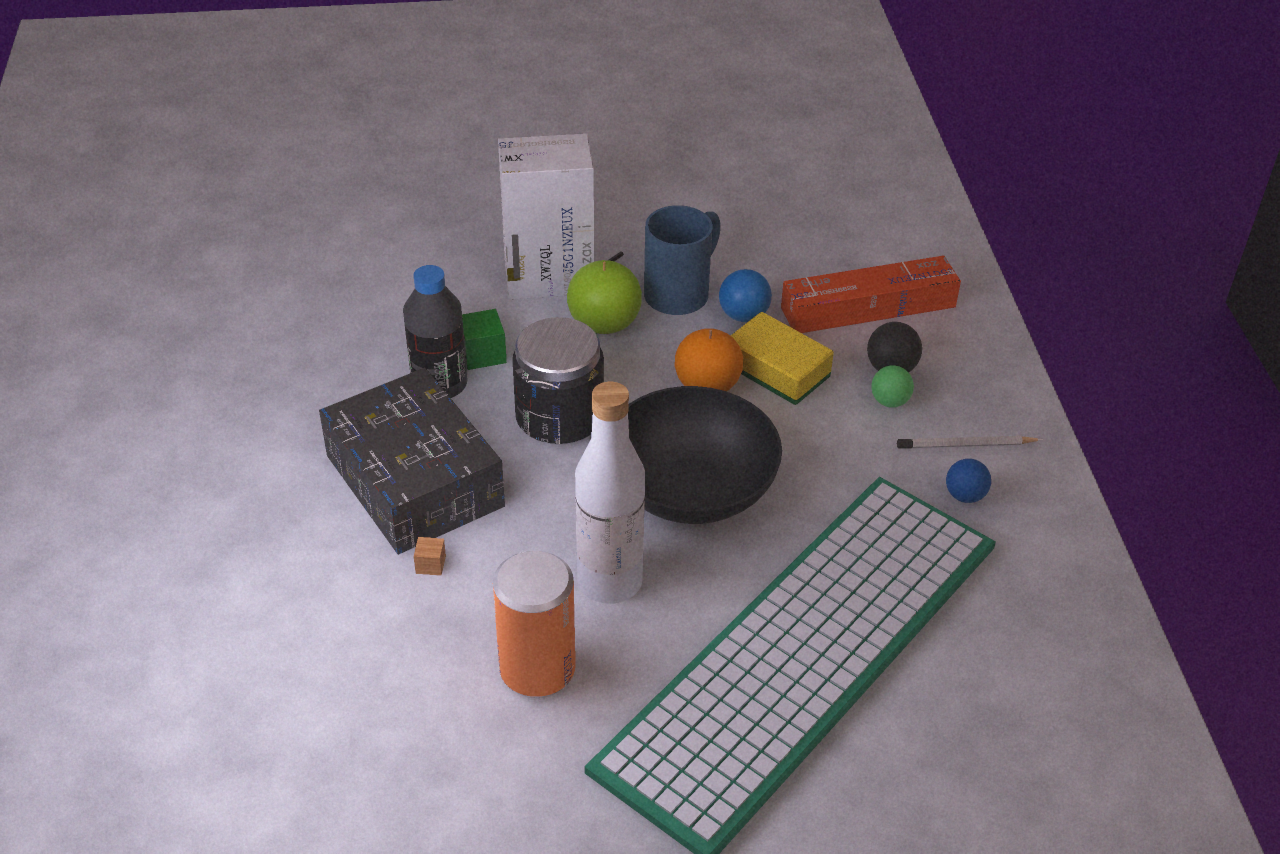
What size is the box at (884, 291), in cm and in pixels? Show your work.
True size ≈ 19.7 cm
Opposite edges: (781, 308), (960, 280)
Apparent size = √((960 - 781)² + (308 - 280)²) = 181 px
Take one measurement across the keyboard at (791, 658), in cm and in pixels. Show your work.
True size ≈ 12.9 cm
Opposite edges: (741, 613), (848, 709)
Apparent size = √((848 - 741)² + (709 - 613)²) = 144 px
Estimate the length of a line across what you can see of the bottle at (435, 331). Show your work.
True size ≈ 5.5 cm
Opposite edges: (406, 334), (462, 329)
Apparent size = √((462 - 406)² + (334 - 329)²) = 56 px
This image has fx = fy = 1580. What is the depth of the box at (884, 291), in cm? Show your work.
Distance from the camera = focal length · true size / apparent size = 1580 · 19.7 / 181 = 172.0 cm
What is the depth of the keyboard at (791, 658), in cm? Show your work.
Distance from the camera = focal length · true size / apparent size = 1580 · 12.9 / 144 = 141.5 cm
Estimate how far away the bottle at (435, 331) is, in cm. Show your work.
Distance from the camera = focal length · true size / apparent size = 1580 · 5.5 / 56 = 155.2 cm
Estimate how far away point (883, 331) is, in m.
1.62
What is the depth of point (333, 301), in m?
1.73
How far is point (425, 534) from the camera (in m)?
1.47
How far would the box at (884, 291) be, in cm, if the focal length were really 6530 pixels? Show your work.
Distance from the camera = focal length · true size / apparent size = 6530 · 19.7 / 181 = 710.7 cm
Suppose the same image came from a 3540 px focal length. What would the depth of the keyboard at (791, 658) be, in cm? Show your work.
Distance from the camera = focal length · true size / apparent size = 3540 · 12.9 / 144 = 317.1 cm
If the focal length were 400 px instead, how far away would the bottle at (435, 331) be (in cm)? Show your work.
Distance from the camera = focal length · true size / apparent size = 400 · 5.5 / 56 = 39.3 cm
